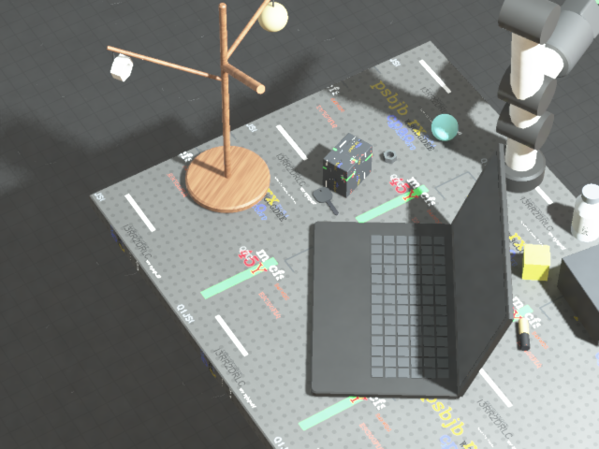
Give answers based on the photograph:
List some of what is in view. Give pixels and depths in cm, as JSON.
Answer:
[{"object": "laptop", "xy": [412, 298], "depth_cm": 301.4}, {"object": "block", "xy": [535, 262], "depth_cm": 302.8}]

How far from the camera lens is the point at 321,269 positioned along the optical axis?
3048mm

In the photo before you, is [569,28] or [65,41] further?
[65,41]

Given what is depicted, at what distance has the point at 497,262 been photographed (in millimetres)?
2855

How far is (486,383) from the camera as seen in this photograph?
2.933 m

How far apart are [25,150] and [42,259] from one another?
0.304m

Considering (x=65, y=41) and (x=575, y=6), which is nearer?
(x=575, y=6)

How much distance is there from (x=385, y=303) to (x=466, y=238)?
6.09 inches

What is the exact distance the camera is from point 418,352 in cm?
295.2

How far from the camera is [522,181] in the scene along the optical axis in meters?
3.138

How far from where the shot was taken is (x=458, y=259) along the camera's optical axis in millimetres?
3035

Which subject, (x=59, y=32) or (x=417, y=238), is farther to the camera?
(x=59, y=32)

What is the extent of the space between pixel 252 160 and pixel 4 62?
146.4 centimetres

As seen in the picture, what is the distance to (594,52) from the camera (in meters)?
4.533

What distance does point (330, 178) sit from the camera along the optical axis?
3.142m

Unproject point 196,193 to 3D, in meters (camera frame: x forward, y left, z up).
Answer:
(3.140, 0.160, 0.049)

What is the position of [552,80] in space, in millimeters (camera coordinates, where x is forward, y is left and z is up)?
(3004, -375, 213)

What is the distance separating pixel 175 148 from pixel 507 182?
1.336m
